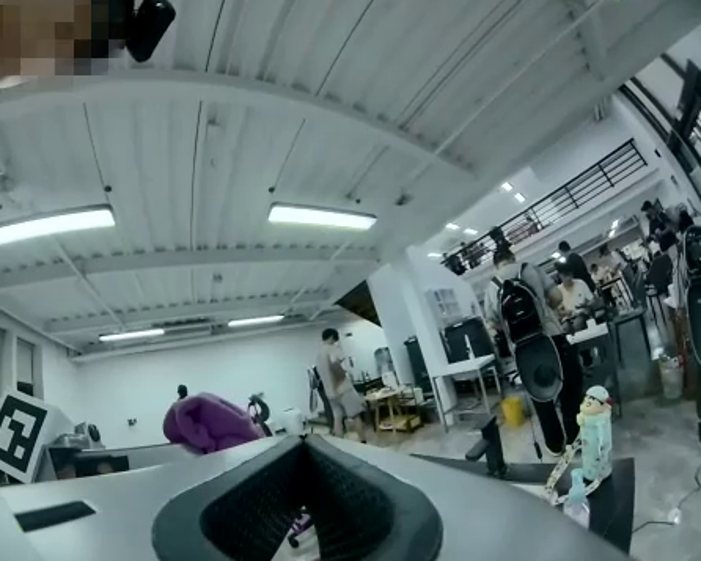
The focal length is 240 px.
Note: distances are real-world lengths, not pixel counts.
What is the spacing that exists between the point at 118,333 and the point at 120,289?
1.154m

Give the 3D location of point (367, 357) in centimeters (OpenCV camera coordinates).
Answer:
(39.5, 167.4, 506.8)

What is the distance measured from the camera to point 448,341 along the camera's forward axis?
346.8 cm

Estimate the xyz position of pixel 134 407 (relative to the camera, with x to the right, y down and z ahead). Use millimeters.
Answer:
(-3969, 2277, 2869)

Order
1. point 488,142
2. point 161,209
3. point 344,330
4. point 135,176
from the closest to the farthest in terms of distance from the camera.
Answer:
point 135,176 < point 161,209 < point 488,142 < point 344,330

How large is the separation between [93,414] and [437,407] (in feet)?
19.690

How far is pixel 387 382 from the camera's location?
306.2 cm

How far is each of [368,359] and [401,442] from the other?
239.0cm

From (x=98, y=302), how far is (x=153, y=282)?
104.1 centimetres

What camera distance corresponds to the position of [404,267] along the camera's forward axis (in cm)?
367.3

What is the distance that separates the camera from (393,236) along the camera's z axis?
3823 millimetres

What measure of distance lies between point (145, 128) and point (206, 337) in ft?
12.857

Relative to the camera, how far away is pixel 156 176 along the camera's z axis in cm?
143.9

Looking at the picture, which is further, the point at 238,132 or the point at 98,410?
the point at 98,410

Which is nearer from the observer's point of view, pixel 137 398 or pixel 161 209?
pixel 161 209

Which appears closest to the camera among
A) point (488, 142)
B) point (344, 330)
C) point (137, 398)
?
point (488, 142)

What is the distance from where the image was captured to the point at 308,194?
2.381 meters

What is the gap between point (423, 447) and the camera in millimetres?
2416

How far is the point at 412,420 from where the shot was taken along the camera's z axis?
3.125 metres

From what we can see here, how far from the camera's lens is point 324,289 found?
5.028 metres

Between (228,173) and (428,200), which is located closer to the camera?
(228,173)

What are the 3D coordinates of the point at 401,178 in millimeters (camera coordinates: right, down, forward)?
(576, -1124, 2607)

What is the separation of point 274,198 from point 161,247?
4.454 ft
